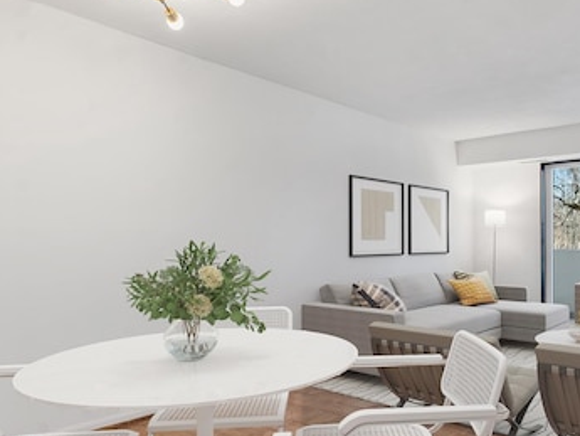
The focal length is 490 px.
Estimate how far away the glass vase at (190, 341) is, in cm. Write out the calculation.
Endpoints: (164, 341), (218, 341)
True size: about 17.8 cm
Size in pixels = 218 - 164 = 54 px
Depth = focal length * true size / size in pixels = 490 * 17.8 / 54 = 161.5 cm
